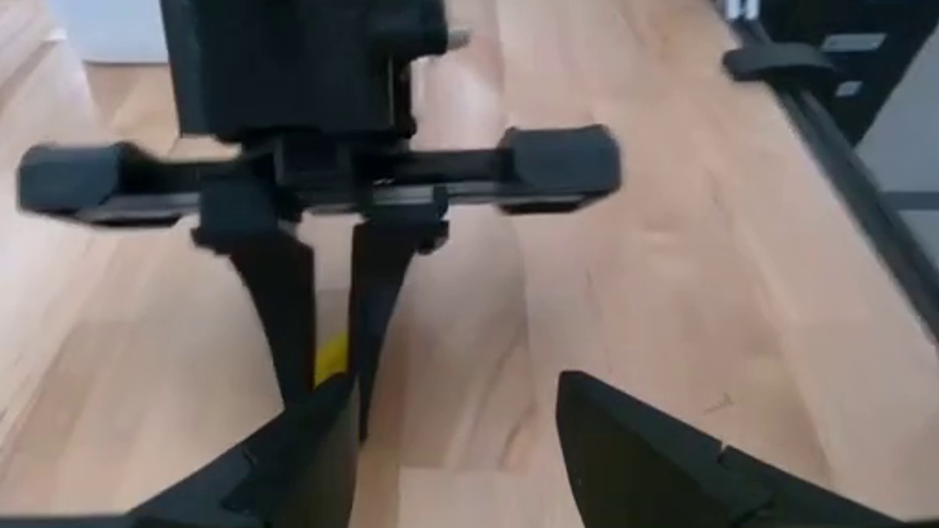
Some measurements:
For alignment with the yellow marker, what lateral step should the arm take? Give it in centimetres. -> 3.9 cm to the left
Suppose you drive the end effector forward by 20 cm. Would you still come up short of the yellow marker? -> no
